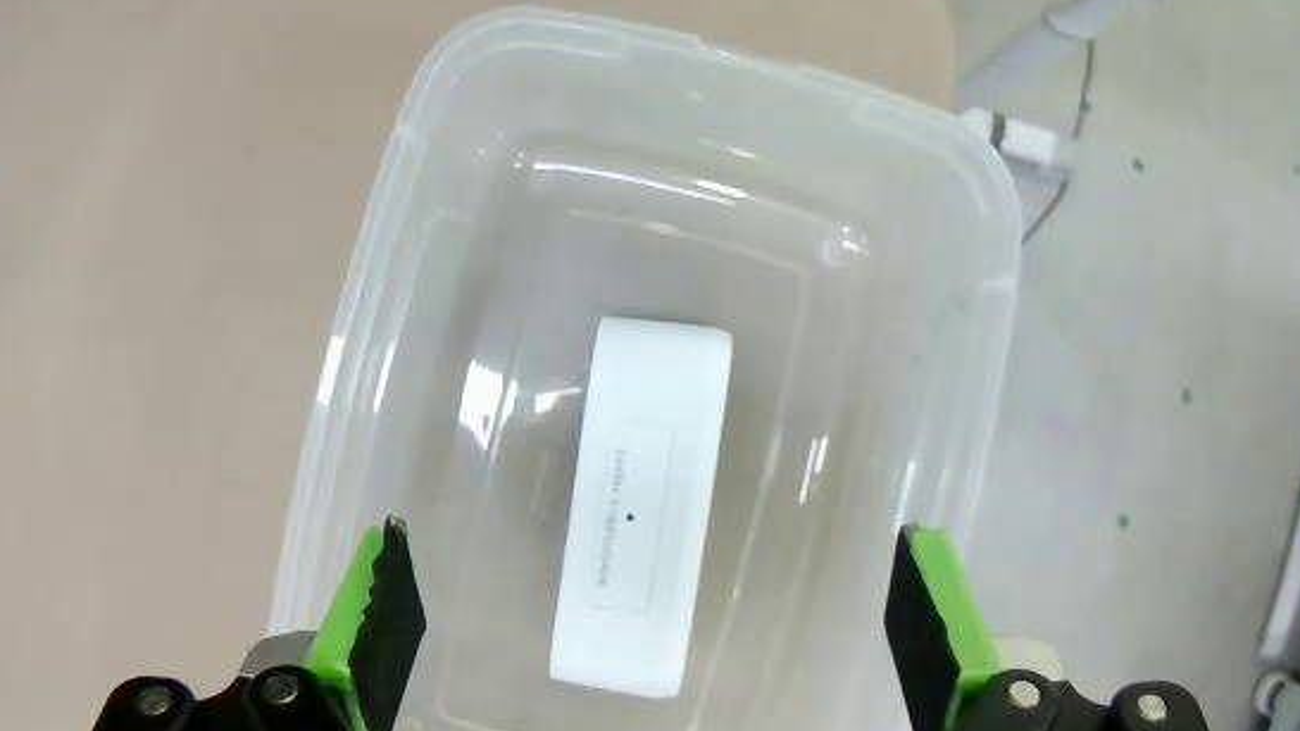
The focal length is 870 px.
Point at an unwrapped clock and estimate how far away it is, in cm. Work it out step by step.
Position in the image: (641, 505)
Edges: (573, 497), (707, 516)
Apparent size = √((707 − 573)² + (516 − 497)²) = 135 px
Actual size ≈ 4.5 cm
Depth = focal length × actual size / apparent size = 870 × 4.5 / 135 = 29.0 cm
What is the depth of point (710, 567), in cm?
35.9
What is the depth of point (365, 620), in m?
0.112
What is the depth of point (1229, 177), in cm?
128.2
